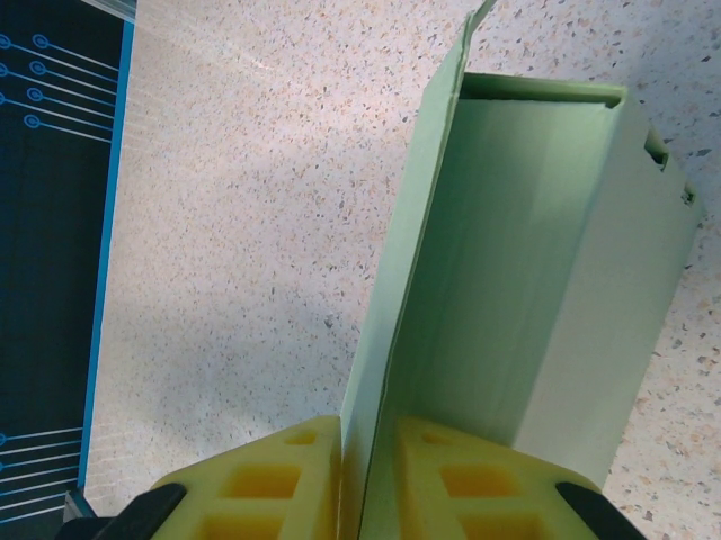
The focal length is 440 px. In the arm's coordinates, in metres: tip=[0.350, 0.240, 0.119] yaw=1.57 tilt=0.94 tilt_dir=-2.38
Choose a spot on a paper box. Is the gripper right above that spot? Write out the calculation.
Paper box: pixel (528, 260)
Going straight down, the gripper lands at: (561, 395)
Offset right in the image ≈ 0.034 m, after correcting for the viewing angle (in raw pixels, the point is left of the landing spot)
Offset up in the image ≈ 0.034 m
Image right, in the arm's axes = (cos(yaw), sin(yaw)) = (cos(1.57), sin(1.57)) = (0.001, 1.000)
Image up, in the arm's axes = (-sin(yaw), cos(yaw)) = (-1.000, 0.001)
Move = offset right × image right + offset up × image up = 0.034 × (0.001, 1.000) + 0.034 × (-1.000, 0.001) = (-0.034, 0.034) m
New position = tip + move = (0.350, 0.240) + (-0.034, 0.034) = (0.316, 0.274) m
Distance to move = √((-0.034)² + 0.034²) = 0.048 m
Lined up (within 0.02 m)? 0.048 ≥ 0.02, so no
